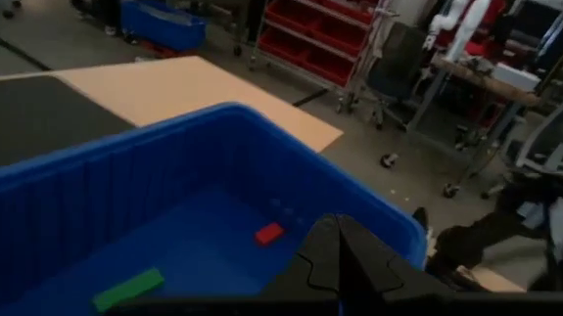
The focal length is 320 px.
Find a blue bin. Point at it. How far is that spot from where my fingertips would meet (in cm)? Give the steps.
Where the fingertips would meet: at (338, 227), depth ~ 11.0 cm
Blue bin: at (156, 22), depth ~ 260.6 cm
Ahead = object depth - fingertip depth = 260.6 - 11.0 = 249.6 cm
Right of the fingertips ~ -128.2 cm
Down from the fingertips ~ -125.8 cm
Straight-line distance = sqrt(ahead**2 + right**2 + down**2) = sqrt(249.6**2 + (-128.2)**2 + (-125.8)**2) = 307.5 cm
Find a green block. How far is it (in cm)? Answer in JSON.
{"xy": [147, 281], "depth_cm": 47.1}
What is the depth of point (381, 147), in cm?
313.4
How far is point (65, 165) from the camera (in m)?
0.358
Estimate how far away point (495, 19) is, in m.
3.403
